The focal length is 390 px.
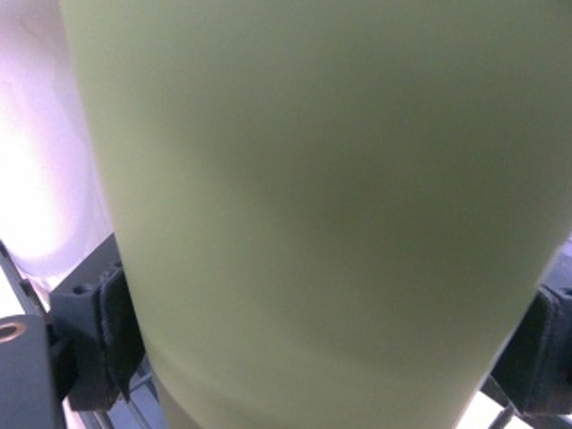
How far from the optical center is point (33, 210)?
0.117m

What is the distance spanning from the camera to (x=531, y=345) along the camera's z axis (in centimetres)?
7.3

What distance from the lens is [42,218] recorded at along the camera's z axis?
119mm

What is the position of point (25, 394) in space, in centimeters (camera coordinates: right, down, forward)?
(-3.5, 2.4, 5.0)

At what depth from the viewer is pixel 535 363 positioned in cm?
7.3

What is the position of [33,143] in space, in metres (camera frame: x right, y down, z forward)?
(-0.071, -0.020, 0.104)

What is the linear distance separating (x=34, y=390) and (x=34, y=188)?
8.1 centimetres

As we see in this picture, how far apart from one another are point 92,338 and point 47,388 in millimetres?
15

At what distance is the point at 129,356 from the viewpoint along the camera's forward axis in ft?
0.254

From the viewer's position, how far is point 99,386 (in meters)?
0.070

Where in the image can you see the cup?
(2, 134)

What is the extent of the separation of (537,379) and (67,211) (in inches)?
4.84

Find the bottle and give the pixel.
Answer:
(344, 204)

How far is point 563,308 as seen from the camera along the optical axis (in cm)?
6.7

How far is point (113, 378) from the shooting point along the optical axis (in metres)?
0.072
